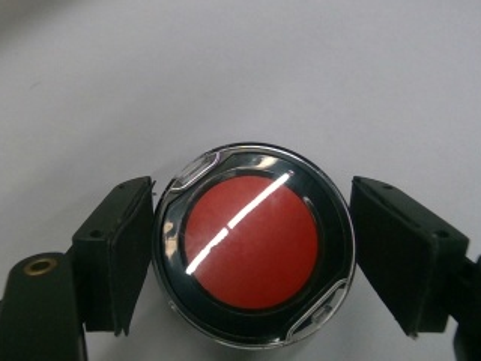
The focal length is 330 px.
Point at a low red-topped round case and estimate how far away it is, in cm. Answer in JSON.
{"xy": [254, 254], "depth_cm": 8.4}
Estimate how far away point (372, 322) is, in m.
0.109
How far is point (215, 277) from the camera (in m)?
0.082
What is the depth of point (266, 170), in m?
0.091
